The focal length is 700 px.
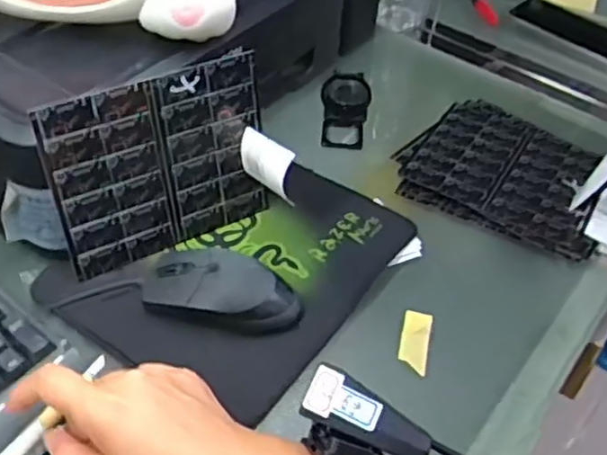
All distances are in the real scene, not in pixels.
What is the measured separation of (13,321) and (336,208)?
0.28 meters

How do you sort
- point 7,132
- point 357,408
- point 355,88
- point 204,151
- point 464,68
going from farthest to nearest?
point 464,68 > point 355,88 > point 204,151 > point 7,132 > point 357,408

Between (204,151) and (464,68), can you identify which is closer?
(204,151)

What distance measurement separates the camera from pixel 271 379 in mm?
484

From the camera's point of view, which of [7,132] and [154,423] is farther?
[7,132]

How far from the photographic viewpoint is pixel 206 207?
56.4 cm

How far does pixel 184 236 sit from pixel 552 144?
1.266 ft

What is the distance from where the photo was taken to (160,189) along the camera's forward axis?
0.53 m

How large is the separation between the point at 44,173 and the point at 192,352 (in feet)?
0.53

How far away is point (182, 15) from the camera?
0.52 meters

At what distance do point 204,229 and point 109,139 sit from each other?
0.12 meters

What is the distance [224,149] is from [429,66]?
0.46 meters

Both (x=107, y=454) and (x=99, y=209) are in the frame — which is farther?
(x=99, y=209)

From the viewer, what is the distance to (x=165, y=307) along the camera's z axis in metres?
0.51

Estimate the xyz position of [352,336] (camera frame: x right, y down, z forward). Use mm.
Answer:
(36, 82, 521)

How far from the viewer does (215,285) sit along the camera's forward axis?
1.640 feet

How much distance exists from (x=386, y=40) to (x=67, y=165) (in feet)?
1.71

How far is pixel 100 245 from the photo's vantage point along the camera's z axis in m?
0.53

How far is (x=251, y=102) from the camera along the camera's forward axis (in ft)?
1.77

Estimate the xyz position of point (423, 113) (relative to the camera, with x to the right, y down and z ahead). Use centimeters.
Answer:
(16.4, -15.6, 95.2)

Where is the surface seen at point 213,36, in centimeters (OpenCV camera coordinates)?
(-7.2, -15.2, 55.4)

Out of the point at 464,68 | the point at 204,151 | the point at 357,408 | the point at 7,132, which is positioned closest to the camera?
the point at 357,408

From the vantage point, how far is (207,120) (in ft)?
1.73
